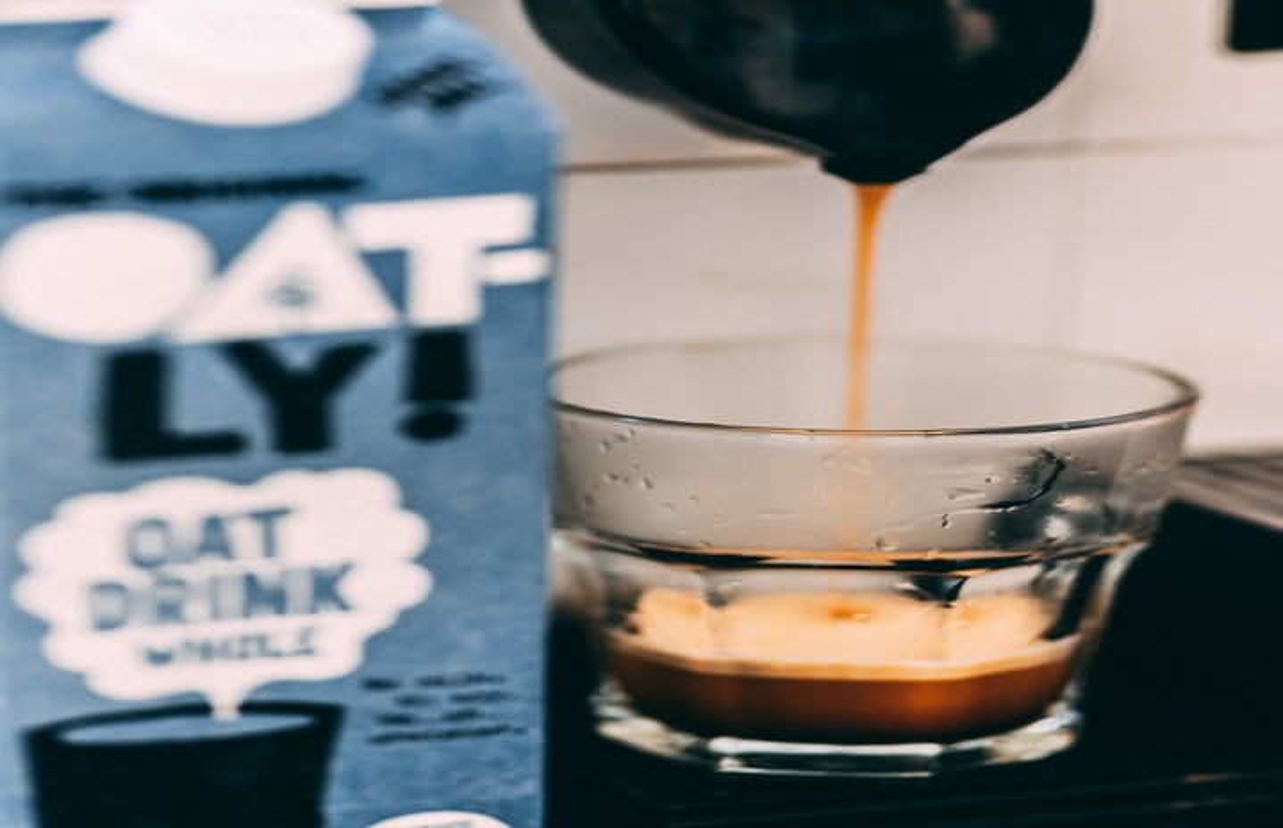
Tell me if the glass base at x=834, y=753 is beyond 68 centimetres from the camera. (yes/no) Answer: No
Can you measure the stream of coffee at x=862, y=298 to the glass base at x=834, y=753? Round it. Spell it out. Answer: Seven centimetres
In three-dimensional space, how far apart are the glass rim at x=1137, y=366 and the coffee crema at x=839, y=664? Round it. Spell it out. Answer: Eight centimetres
